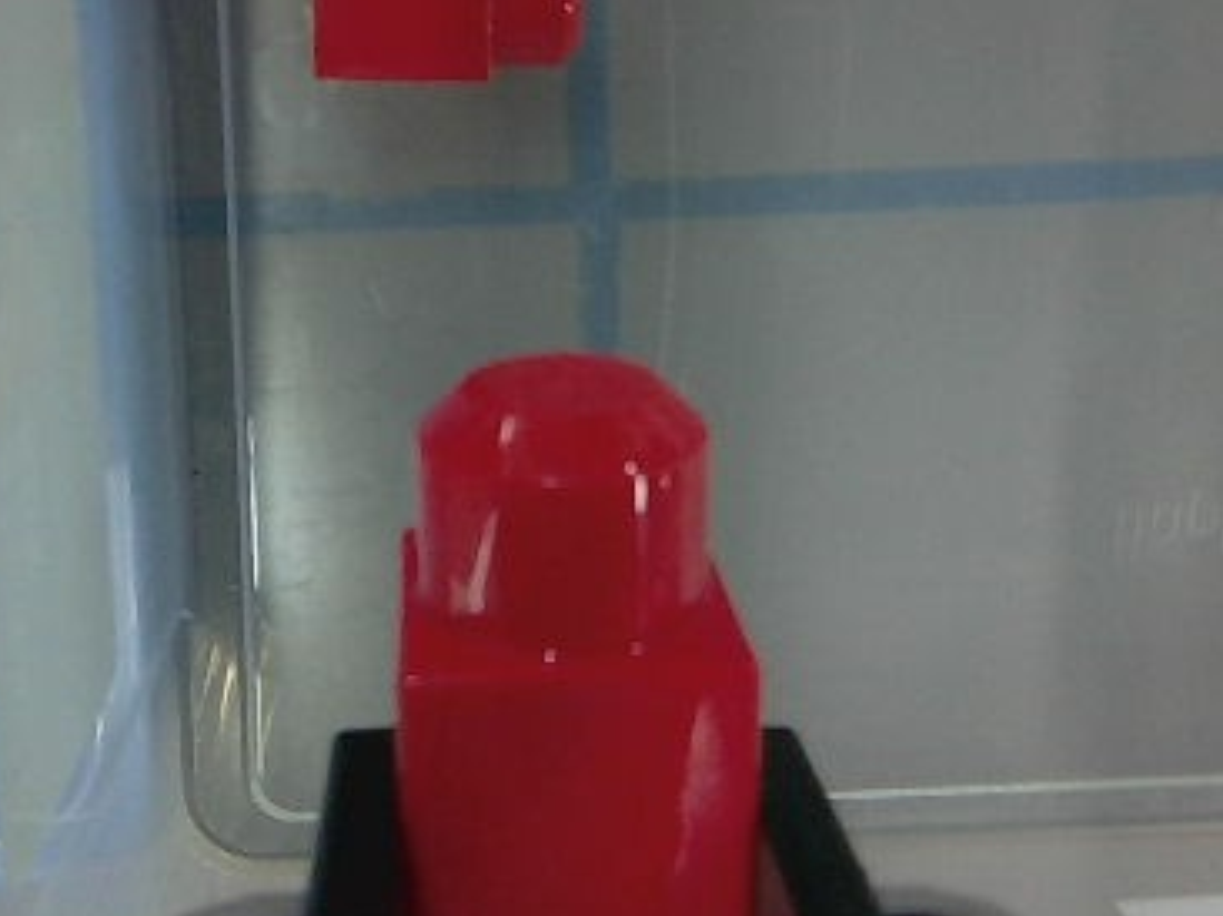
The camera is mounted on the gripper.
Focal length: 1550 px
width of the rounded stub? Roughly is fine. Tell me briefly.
The rounded stub is approximately 1 inch in width.
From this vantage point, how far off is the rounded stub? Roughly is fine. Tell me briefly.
The camera sees the rounded stub at a depth of 5 inches.
